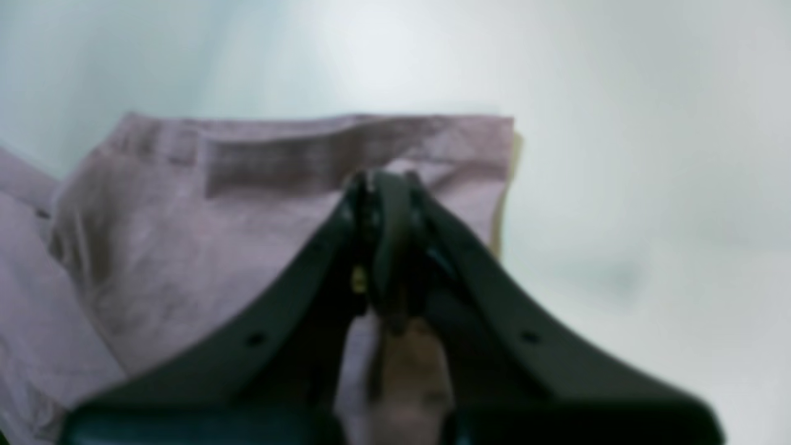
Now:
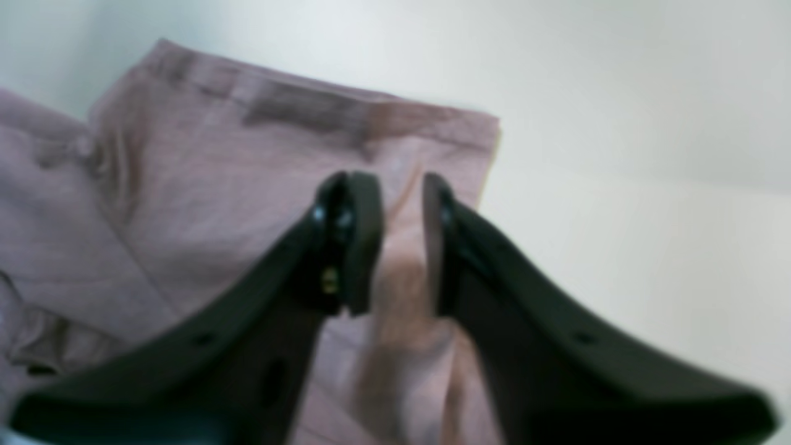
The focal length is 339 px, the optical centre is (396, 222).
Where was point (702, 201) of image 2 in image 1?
out of view
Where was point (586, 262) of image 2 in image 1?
[699, 370]
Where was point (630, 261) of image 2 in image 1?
[783, 371]
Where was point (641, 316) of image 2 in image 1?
out of view
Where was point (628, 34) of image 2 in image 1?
out of view
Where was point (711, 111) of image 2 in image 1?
out of view
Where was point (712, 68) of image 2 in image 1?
out of view
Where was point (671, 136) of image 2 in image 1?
out of view
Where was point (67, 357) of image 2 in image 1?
out of view
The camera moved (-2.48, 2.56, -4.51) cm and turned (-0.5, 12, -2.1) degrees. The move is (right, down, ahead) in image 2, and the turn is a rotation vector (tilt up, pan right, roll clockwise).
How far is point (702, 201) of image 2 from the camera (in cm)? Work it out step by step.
In image 1: out of view, so can't triangulate
Depth by eye ≈ 15.5 cm
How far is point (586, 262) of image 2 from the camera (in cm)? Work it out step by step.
In image 1: (699, 370)
Lens distortion: small
Corrected for the turn = (699, 370) rotated by (0.5, -12, 2.1) degrees = (585, 354)
Shift in y = 354 − 262 = 92 px
Pixels from centre = 354 − 222 = 132 px
Depth = (focal length × move down − pixels from centre × move ahead) ÷ shift = (339 × 2.56 − 132 × (-4.51)) ÷ 92 = (867.84 − (-595.32)) ÷ 92 = 1463.16 ÷ 92 = 15.9 cm
